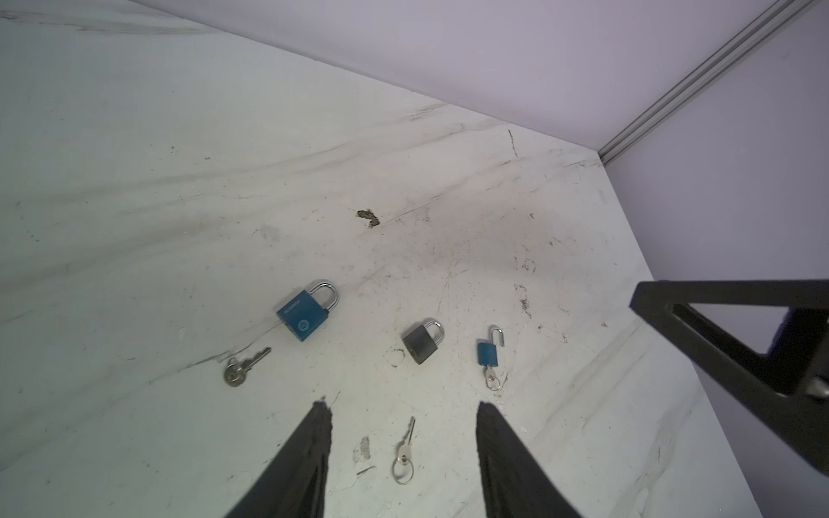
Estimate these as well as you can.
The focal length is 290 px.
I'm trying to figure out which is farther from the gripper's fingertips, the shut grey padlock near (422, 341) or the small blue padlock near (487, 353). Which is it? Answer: the small blue padlock
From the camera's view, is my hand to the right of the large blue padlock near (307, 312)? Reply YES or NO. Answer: YES
